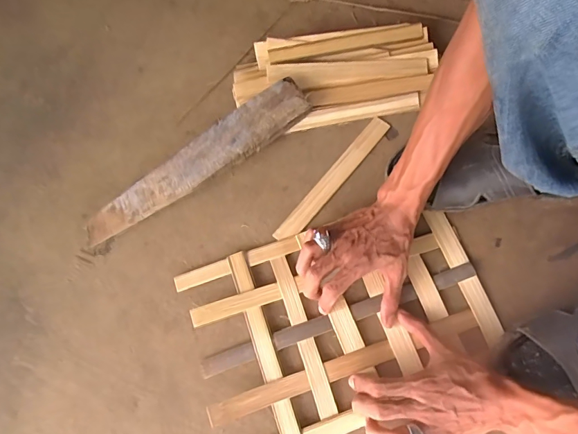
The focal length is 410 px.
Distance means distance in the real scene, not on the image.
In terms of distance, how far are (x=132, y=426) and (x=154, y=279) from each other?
159 millimetres

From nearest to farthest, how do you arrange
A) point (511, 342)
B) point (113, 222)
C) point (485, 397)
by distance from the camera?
point (485, 397), point (511, 342), point (113, 222)

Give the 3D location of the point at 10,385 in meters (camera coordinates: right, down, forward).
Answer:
(-0.308, 0.186, 0.462)

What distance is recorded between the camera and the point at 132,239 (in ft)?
1.705

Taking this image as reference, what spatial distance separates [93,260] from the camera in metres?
0.512

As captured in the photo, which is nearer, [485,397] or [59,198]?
[485,397]

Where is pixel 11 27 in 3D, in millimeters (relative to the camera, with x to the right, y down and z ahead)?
(-424, -290, 638)

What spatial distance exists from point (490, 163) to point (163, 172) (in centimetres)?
40.1

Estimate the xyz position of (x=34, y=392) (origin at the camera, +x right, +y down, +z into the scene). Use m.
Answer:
(-0.279, 0.193, 0.458)

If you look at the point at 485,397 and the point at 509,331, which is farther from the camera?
the point at 509,331

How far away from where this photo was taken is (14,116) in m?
0.598

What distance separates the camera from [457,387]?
1.317 feet

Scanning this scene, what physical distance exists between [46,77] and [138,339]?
0.420 m

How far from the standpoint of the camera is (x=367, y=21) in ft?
2.120

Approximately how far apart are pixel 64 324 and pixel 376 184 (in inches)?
16.51

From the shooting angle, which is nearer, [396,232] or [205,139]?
[396,232]

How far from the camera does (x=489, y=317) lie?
470 mm

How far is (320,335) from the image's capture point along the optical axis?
0.468 metres

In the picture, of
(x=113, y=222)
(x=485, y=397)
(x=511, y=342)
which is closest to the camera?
(x=485, y=397)

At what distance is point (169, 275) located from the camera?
0.499m

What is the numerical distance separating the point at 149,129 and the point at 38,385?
1.104 ft

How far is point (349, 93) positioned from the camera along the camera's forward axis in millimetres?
575

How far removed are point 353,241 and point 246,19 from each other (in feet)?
1.340
